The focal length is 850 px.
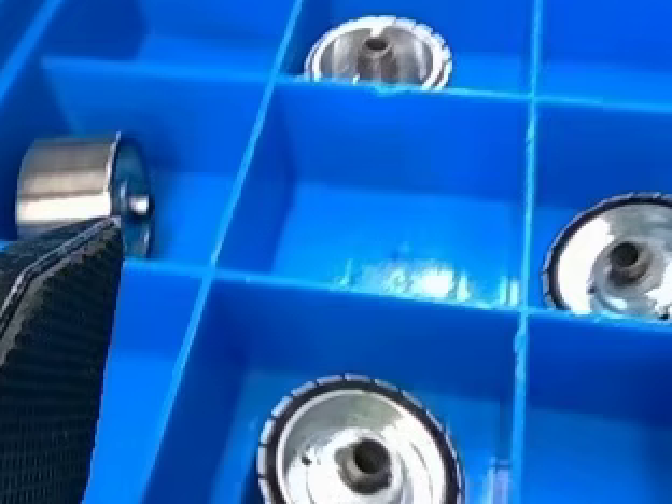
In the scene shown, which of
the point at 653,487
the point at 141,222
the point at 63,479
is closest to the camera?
the point at 63,479

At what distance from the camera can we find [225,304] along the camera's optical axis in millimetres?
155

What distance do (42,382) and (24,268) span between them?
11mm

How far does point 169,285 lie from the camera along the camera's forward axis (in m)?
0.154

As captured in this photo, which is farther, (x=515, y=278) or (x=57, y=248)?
(x=515, y=278)

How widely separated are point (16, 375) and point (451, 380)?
10.3cm

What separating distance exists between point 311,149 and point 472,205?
38 millimetres

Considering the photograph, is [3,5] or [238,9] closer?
[3,5]

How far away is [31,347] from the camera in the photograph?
0.073 metres

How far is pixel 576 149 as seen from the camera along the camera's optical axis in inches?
6.90

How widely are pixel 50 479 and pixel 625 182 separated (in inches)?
5.40

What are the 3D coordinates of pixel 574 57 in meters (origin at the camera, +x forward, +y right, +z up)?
(0.209, 0.060, 0.049)

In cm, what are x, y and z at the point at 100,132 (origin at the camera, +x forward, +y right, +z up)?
(19.4, -5.5, 2.8)

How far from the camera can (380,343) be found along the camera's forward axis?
15.7 cm

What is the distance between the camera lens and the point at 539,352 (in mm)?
150

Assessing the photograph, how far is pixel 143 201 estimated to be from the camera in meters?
0.187

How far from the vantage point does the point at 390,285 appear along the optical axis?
0.596 feet

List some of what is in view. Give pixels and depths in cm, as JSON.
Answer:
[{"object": "roller", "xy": [358, 464], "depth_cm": 14.4}]
